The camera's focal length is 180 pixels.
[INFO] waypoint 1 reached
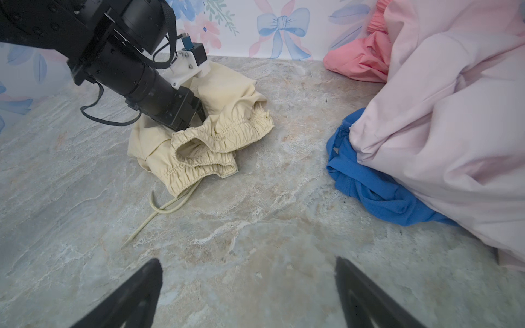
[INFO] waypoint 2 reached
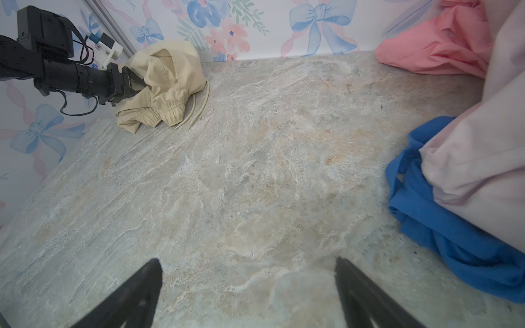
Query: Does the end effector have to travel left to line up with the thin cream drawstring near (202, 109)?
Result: yep
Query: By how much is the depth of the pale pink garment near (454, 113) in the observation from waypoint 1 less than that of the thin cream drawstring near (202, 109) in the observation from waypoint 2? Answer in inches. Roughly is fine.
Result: 11 inches
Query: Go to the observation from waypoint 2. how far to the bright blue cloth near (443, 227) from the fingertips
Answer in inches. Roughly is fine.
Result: 9 inches
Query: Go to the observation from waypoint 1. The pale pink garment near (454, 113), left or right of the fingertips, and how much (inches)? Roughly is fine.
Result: right by 9 inches
